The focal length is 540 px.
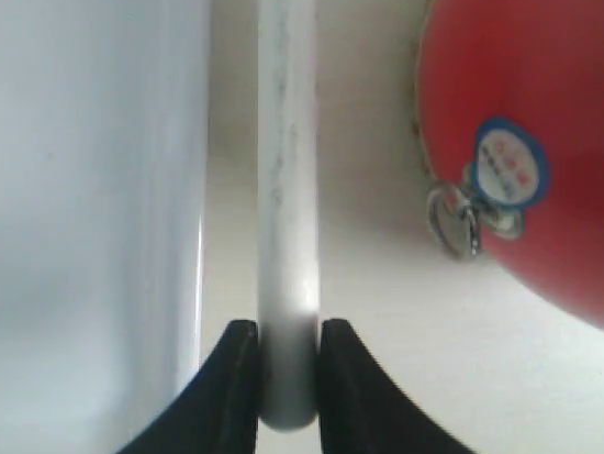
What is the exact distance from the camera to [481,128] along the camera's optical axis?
11.5 cm

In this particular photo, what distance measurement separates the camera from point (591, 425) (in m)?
0.201

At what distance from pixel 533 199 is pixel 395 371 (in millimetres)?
88

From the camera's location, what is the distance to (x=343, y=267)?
0.552 ft

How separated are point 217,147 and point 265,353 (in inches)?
2.61

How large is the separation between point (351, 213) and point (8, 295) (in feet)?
0.324

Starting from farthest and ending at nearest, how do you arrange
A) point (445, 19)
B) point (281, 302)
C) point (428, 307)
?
point (428, 307)
point (445, 19)
point (281, 302)

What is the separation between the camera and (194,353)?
160 millimetres

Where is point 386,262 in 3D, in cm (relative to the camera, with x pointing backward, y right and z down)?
(-17.2, 2.6, 1.1)

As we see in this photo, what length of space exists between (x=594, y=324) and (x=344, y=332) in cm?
6.0

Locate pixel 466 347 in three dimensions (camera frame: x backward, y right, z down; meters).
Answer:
(-0.183, 0.054, 0.040)

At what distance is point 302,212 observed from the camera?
0.112 meters

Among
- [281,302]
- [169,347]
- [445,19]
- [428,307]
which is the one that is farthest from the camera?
[428,307]

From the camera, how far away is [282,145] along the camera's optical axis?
11.0 cm

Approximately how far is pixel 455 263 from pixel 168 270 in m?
0.091

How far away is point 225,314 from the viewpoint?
0.160 meters

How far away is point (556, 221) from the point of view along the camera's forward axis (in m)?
0.107

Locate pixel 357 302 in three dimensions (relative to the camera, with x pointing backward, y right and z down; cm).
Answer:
(-17.1, 1.7, 2.4)

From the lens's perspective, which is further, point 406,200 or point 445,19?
point 406,200

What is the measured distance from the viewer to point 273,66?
4.28 inches

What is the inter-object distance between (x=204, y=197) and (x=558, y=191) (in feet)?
0.298

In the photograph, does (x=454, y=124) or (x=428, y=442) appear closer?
(x=428, y=442)

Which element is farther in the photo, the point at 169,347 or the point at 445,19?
the point at 169,347
